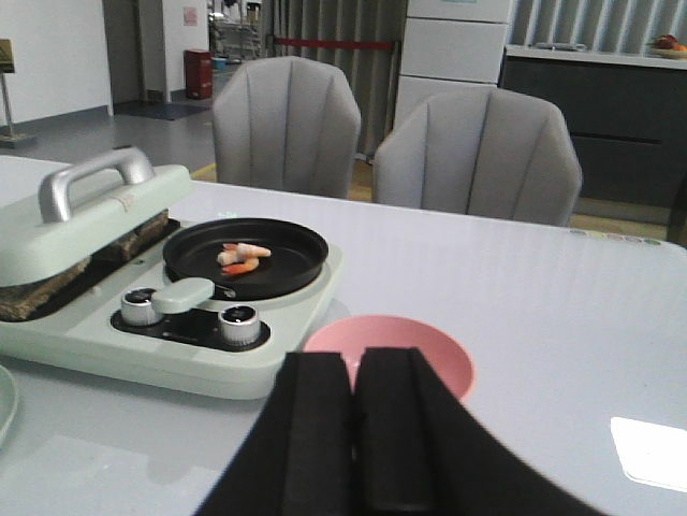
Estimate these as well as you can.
### I need to know which is nearer the camera, the surface at (448, 475) or the surface at (90, 334).
the surface at (448, 475)

### the depth at the surface at (111, 350)? (in inches)
roughly 16.1 in

### How far is the surface at (110, 441) from where the picture was taken? (in inches)
roughly 15.6 in

